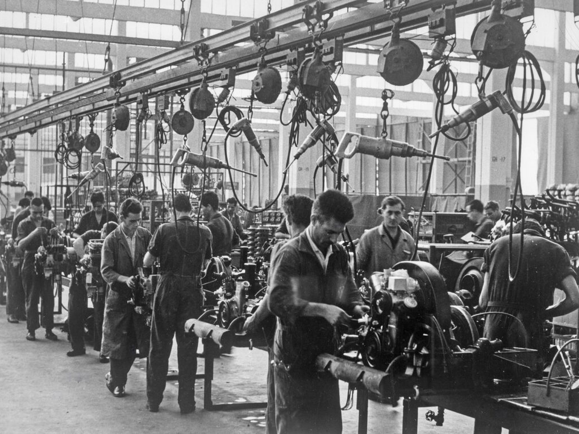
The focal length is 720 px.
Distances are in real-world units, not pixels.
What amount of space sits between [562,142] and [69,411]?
13.9 m

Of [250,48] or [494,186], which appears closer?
[250,48]

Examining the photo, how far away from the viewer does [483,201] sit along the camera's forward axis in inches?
558

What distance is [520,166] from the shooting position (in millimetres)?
2895

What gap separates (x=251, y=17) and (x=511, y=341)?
1128 cm

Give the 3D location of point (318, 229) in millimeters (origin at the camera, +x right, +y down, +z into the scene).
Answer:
(128, 54, 3162)

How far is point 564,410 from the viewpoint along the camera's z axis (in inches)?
108

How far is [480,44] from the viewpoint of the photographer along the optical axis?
3035 millimetres

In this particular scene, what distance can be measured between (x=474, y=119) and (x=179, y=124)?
304 centimetres

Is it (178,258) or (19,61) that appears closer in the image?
(178,258)

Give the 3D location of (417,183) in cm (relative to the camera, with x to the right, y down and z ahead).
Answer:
(423, -110, 2367)

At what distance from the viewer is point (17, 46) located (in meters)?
17.3

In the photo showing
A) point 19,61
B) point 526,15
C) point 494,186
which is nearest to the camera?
point 526,15

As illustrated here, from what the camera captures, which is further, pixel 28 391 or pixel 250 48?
pixel 28 391

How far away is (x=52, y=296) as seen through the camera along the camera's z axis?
343 inches

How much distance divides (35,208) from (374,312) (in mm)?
6953

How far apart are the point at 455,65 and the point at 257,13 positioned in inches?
256

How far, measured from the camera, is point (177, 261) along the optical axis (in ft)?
18.2

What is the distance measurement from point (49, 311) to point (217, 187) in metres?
4.88

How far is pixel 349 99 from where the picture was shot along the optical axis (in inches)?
796

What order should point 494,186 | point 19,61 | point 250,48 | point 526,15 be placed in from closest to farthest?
point 526,15 < point 250,48 < point 494,186 < point 19,61

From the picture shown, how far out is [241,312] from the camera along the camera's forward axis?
417 centimetres

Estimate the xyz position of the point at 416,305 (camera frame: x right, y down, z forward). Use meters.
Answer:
(0.52, 0.36, 2.91)
